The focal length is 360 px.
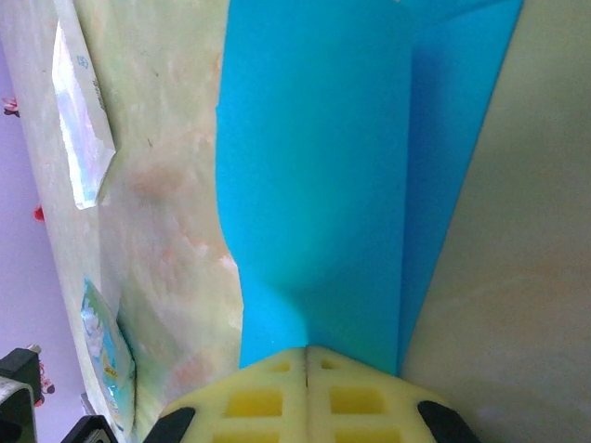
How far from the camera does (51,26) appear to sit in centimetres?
25.8

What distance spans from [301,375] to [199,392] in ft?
0.067

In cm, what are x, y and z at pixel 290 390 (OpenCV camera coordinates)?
(-0.1, 3.3, 6.9)

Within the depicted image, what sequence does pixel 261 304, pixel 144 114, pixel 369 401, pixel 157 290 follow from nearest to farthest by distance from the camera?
1. pixel 369 401
2. pixel 261 304
3. pixel 144 114
4. pixel 157 290

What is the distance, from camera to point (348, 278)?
0.246 feet

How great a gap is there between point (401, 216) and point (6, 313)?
2.289 feet

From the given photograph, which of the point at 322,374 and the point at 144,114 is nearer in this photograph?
the point at 322,374

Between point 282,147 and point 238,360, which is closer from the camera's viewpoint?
point 282,147

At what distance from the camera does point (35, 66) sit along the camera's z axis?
33.5 cm

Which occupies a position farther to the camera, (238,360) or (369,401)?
(238,360)

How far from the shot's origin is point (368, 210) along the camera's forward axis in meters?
0.068

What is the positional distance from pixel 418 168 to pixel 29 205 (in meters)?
0.691

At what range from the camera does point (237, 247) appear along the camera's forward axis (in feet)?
0.344

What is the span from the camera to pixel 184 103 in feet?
0.412

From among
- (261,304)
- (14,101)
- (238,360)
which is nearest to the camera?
(261,304)

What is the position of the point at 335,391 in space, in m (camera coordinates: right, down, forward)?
(0.008, 0.034, 0.071)

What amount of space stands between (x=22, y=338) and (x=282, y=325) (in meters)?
0.660

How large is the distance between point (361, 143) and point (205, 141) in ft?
0.226

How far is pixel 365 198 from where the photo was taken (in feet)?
0.222

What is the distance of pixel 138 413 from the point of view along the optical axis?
11.22 inches

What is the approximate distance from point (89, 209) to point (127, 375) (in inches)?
4.95

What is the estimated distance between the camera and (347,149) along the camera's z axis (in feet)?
0.223

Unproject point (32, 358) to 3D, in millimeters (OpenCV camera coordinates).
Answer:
(-87, 45, 119)
